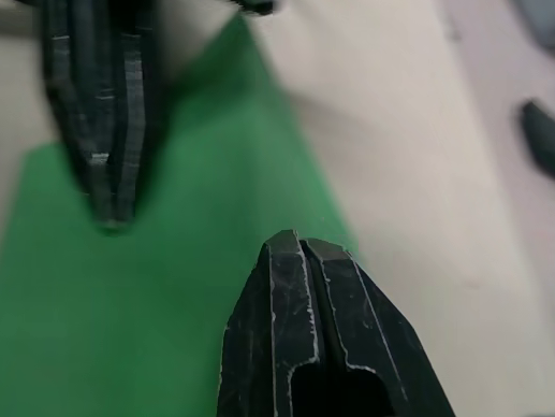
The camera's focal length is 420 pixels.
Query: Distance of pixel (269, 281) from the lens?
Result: About 7.1 cm.
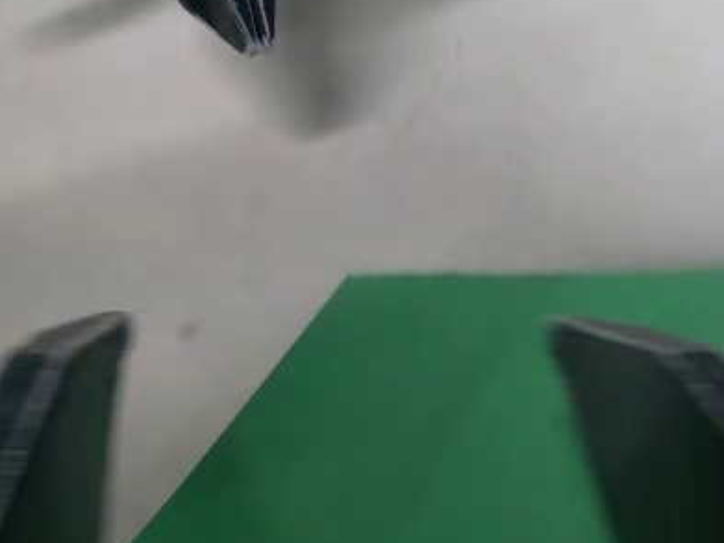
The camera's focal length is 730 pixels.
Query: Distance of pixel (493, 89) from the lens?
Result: About 17.4 cm.
